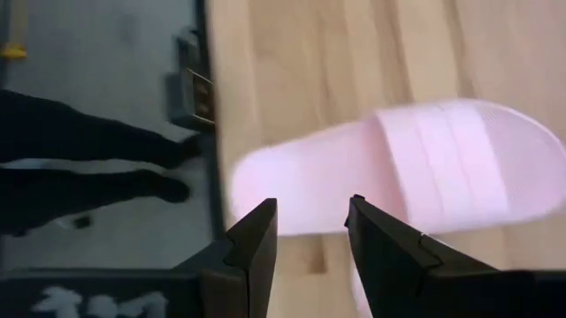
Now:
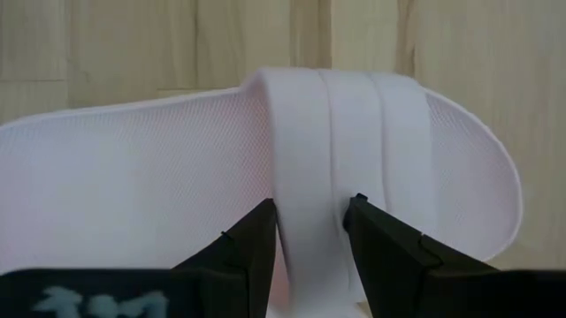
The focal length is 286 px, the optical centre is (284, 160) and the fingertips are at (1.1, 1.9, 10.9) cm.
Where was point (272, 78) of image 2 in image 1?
[383, 116]
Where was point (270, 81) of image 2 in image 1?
[382, 118]
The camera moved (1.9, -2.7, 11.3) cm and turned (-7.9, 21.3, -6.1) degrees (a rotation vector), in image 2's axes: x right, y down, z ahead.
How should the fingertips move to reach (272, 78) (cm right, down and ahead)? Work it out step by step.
Match in image 1: (383, 116)
Lens distortion: too large to triangulate
Estimated depth ~ 11.1 cm
Right of the camera = (x - centre x) * depth / focal length = (272 - 284) * 11.1 / 286 = -0.5 cm
Down from the camera = (y - centre y) * depth / focal length = (78 - 160) * 11.1 / 286 = -3.2 cm
From the fingertips = (right, down, depth) - fingertips = (-0.5, -3.2, 11.1) - (1.1, 1.9, 10.9) = (-1.6, -5.1, 0.2) cm
If I closed now, would that point be between the fingertips? no
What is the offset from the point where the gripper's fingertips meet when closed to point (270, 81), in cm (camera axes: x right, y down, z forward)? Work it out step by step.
Match in image 1: (382, 118)
Lens distortion: too large to triangulate
Estimated depth ~ 11.0 cm
Right of the camera = (x - centre x) * depth / focal length = (270 - 284) * 11.0 / 286 = -0.5 cm
Down from the camera = (y - centre y) * depth / focal length = (81 - 160) * 11.0 / 286 = -3.0 cm
From the fingertips = (right, down, depth) - fingertips = (-0.5, -3.0, 11.0) - (1.1, 1.9, 10.9) = (-1.6, -4.9, 0.1) cm
If I closed now, would that point be between the fingertips? no
